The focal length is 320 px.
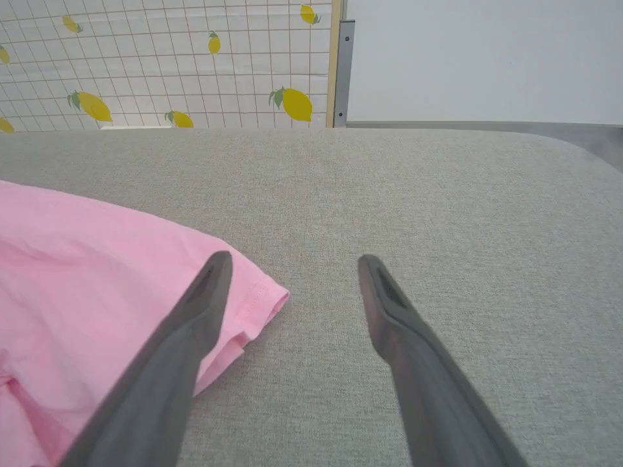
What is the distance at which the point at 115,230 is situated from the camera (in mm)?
217

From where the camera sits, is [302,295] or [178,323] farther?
[302,295]

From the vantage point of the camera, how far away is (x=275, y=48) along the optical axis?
2.564 ft

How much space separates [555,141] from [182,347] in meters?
0.526

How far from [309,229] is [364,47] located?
0.891 metres

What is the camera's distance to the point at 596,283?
0.239 meters

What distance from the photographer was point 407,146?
15.08 inches

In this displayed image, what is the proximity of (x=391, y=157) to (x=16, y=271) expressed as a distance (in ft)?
1.133

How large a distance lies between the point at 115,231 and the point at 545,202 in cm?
36.7

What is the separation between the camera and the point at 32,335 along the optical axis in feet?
0.541

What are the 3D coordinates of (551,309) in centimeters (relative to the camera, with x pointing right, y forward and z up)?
(15.7, 21.9, -5.0)

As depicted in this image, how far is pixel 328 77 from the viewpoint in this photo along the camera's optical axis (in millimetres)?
833

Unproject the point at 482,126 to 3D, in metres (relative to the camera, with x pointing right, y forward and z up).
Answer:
(0.574, 1.116, 0.360)

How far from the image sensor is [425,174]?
0.333 m

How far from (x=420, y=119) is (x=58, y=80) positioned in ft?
3.636

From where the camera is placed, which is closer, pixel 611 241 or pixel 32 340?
pixel 32 340

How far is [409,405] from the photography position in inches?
2.76

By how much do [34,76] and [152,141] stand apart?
30.89 inches

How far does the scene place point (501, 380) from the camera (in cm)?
18.3

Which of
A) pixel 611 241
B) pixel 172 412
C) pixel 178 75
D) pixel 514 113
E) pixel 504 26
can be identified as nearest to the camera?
pixel 172 412

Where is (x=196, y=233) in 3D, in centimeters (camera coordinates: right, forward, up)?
(-8.3, 22.4, 0.0)

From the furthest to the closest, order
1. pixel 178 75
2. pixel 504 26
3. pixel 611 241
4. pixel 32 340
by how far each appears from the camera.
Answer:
1. pixel 504 26
2. pixel 178 75
3. pixel 611 241
4. pixel 32 340

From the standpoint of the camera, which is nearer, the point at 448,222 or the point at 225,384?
the point at 225,384
